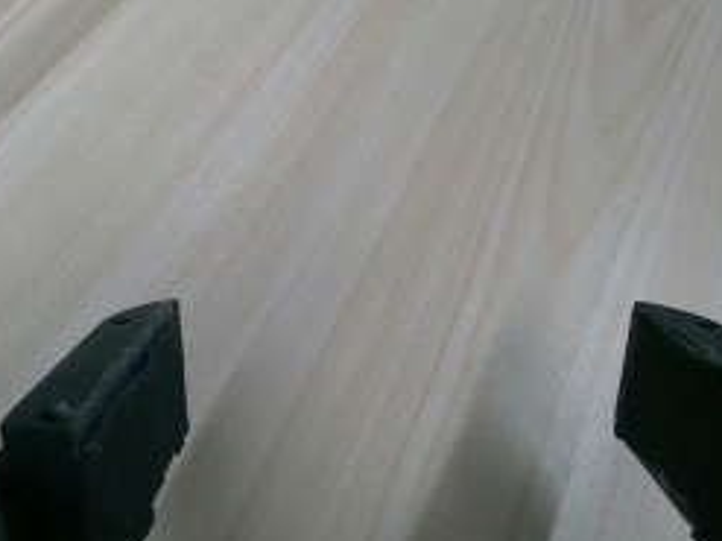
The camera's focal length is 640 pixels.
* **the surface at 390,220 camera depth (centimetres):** 14.1
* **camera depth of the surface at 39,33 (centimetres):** 15.2
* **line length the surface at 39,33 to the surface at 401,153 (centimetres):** 9.1
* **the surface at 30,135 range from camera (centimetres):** 13.9
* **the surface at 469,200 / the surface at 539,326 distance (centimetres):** 3.3
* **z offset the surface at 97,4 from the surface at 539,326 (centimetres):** 2.5
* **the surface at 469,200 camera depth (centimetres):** 14.6
